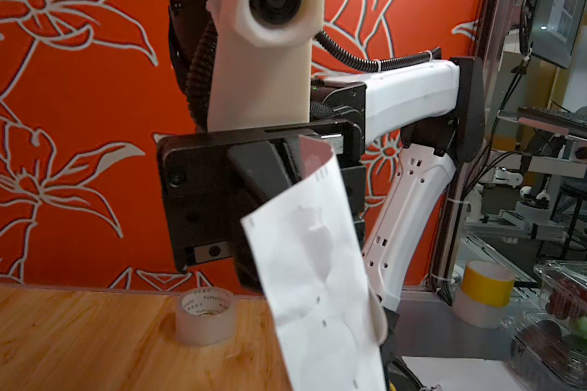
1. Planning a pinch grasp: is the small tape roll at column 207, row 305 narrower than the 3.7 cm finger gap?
no
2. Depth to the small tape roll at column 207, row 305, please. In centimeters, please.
60.5
